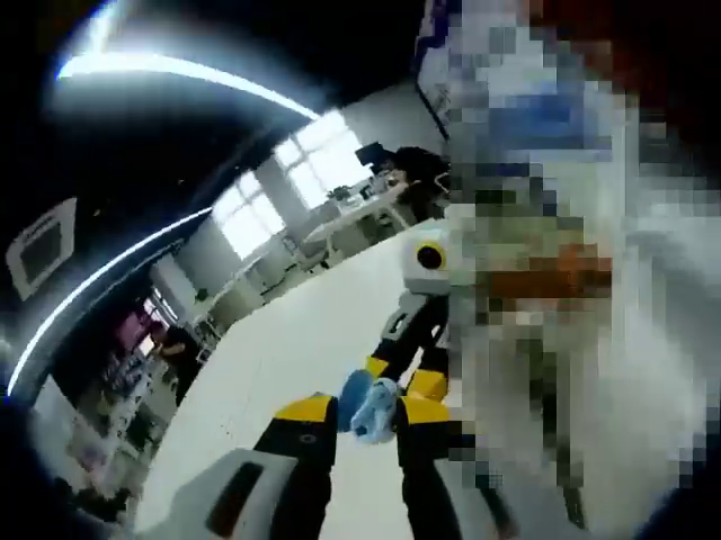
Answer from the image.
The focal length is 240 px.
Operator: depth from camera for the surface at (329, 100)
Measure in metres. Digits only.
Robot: 3.443
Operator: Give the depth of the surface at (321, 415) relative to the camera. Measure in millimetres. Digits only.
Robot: 88
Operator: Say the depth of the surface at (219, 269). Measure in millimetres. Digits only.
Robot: 5494
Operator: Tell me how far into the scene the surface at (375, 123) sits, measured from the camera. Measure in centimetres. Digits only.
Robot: 388.2
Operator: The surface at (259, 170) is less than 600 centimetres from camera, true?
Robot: Yes.
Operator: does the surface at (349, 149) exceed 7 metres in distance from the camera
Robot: No.
